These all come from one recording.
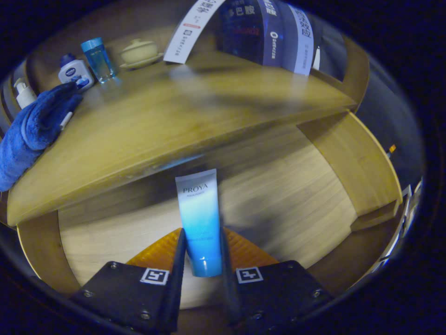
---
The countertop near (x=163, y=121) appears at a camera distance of 9 cm.
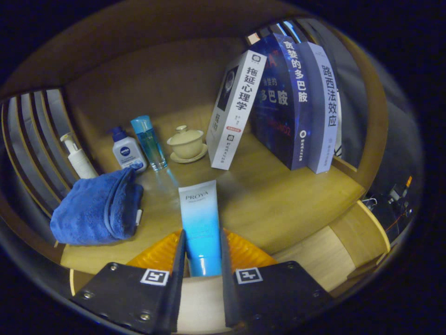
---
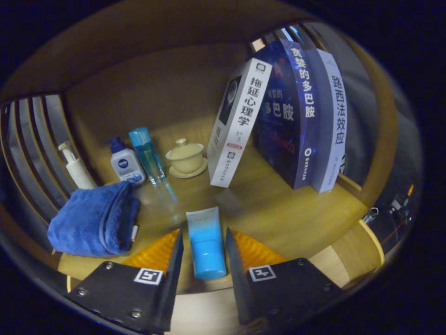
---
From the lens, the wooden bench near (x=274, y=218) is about 19 cm away.
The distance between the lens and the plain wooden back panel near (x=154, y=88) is 29 cm.
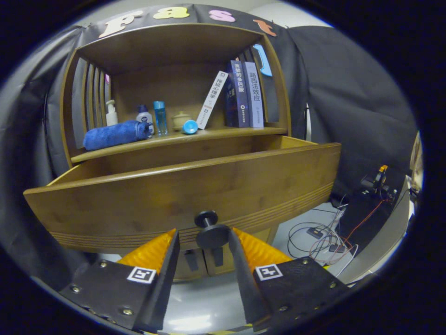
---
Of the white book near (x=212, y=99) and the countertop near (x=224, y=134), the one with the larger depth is the white book.
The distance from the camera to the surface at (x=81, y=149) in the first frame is 8 cm.
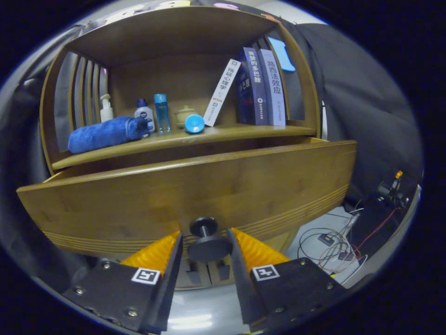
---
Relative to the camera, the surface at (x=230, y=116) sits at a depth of 54 cm.
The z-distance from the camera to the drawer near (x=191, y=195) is 13 cm.
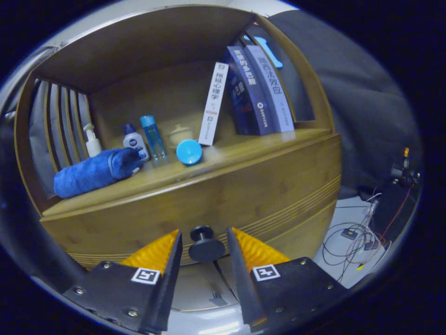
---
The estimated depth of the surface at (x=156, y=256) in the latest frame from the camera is 9 cm.
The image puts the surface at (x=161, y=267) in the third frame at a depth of 7 cm.
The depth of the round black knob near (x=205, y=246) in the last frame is 12 cm.
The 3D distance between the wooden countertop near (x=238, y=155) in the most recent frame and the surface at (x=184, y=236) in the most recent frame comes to 13 cm.
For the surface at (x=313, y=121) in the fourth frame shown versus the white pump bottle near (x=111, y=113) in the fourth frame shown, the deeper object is the surface at (x=313, y=121) in the fourth frame shown.
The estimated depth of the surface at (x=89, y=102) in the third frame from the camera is 24 cm.
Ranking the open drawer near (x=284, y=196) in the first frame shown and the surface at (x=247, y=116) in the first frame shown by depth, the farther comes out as the open drawer near (x=284, y=196) in the first frame shown.
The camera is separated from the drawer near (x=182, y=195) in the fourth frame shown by 14 cm.
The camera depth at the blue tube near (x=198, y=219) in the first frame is 14 cm.
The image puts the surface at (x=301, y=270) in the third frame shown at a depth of 6 cm.
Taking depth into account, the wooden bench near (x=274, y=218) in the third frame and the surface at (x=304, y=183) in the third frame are 9 cm apart.
